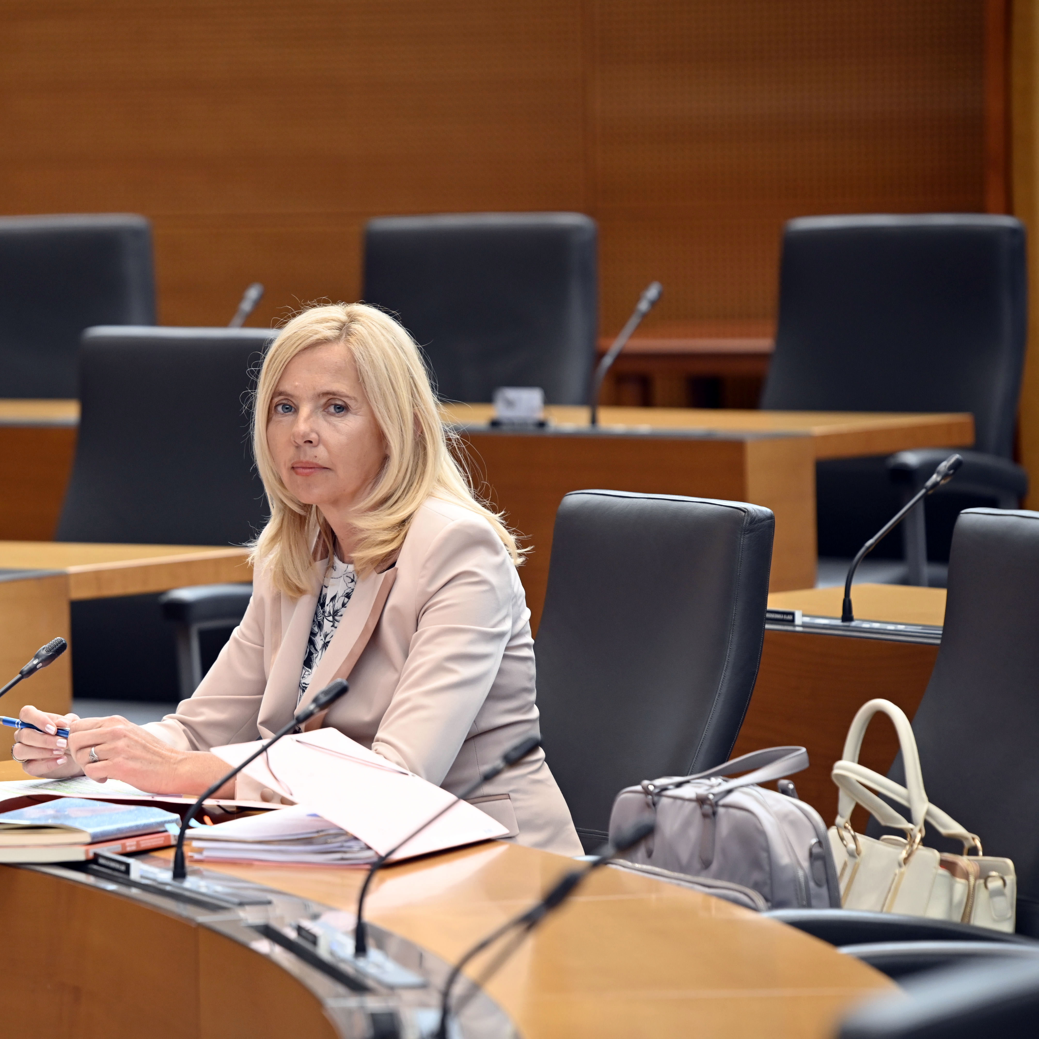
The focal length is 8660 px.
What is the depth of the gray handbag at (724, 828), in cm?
965.0
